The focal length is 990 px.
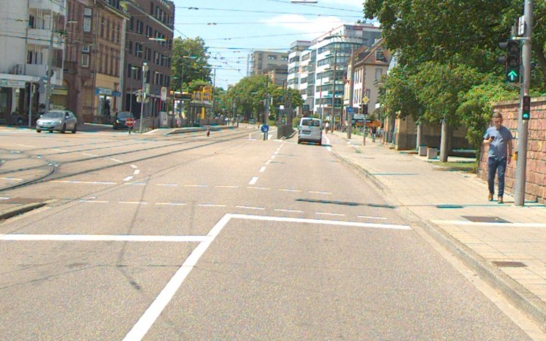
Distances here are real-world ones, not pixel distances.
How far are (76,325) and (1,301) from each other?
3.43 ft

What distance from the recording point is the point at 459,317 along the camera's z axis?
7793mm

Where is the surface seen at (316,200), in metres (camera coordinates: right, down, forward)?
(0.82, 0.53, 18.56)

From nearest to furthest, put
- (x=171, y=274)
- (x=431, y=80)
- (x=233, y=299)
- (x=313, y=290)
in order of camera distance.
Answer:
(x=233, y=299)
(x=313, y=290)
(x=171, y=274)
(x=431, y=80)

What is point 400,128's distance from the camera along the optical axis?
208ft

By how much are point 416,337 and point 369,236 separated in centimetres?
601

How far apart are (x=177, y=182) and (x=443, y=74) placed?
942 inches

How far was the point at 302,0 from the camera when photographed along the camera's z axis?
6231 cm

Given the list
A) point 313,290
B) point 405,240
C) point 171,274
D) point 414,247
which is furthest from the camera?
point 405,240

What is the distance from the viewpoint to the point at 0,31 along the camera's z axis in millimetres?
75808

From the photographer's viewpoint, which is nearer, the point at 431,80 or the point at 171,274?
the point at 171,274

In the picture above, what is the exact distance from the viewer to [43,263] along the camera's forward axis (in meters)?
10.0

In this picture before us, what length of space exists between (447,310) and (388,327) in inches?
35.7

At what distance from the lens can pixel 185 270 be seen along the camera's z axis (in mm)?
9520

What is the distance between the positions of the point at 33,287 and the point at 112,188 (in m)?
10.8

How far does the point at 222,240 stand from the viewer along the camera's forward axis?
11803 mm

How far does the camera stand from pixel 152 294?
8362mm

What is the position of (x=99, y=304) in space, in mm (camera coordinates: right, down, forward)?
(-1354, 999, 7874)

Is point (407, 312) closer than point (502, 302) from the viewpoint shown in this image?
Yes

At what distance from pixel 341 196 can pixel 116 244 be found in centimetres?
917

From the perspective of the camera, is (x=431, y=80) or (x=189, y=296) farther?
(x=431, y=80)

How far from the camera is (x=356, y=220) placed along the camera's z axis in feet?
50.1

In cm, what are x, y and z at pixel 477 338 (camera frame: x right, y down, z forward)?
(147, 116, 710)
